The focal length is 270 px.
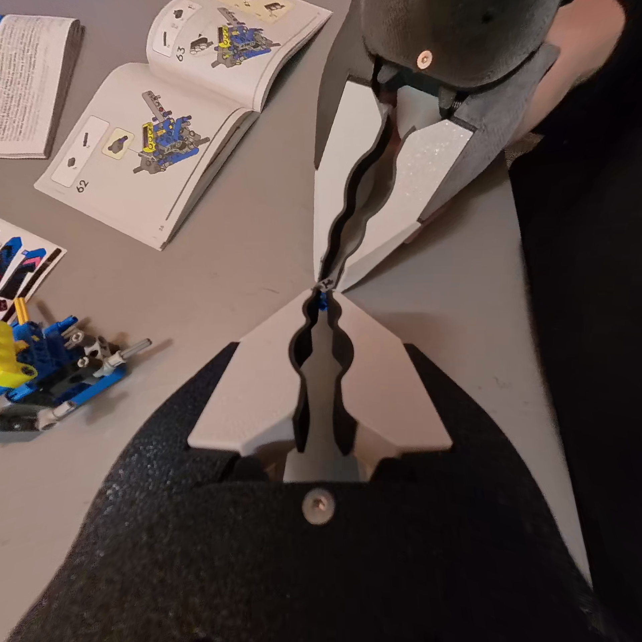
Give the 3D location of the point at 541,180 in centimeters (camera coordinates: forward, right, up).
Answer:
(19.3, 15.8, 10.1)

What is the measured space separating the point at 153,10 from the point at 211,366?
343mm

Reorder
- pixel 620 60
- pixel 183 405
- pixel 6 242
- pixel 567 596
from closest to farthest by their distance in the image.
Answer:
pixel 567 596
pixel 183 405
pixel 620 60
pixel 6 242

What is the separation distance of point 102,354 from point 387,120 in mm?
191

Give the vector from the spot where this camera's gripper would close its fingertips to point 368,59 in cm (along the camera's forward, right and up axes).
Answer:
(-3.0, 2.2, 10.4)

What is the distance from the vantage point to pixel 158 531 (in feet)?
0.15

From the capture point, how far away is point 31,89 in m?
0.20

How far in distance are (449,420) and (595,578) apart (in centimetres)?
17.6

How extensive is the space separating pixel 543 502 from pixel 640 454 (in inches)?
5.09

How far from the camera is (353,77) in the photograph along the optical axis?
12.7 centimetres

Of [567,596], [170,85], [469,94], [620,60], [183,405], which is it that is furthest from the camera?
[170,85]

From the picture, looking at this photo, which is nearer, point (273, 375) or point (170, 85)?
point (273, 375)

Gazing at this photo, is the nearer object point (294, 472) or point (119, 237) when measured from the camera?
point (294, 472)

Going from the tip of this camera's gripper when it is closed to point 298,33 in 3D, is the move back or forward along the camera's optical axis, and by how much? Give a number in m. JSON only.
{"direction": "forward", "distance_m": 0.071}

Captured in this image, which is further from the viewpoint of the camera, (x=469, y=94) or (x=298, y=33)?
(x=298, y=33)

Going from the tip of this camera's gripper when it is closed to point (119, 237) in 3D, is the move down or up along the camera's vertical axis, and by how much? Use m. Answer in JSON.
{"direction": "up", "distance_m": 0.043}

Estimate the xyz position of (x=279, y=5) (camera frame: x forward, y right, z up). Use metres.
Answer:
(0.238, -0.037, 0.279)

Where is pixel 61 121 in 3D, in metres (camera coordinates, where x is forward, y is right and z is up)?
(0.204, -0.197, 0.151)

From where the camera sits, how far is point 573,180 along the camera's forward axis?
17.0cm

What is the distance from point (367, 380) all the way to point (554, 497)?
0.16 m

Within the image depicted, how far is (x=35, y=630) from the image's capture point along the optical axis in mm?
40

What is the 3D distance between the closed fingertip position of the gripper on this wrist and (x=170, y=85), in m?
0.21

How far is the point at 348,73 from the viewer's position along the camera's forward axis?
127 millimetres

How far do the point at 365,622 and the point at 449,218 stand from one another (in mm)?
217

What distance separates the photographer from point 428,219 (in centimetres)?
14.7

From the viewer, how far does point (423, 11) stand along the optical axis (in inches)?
4.20

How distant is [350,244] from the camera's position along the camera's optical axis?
0.19 metres
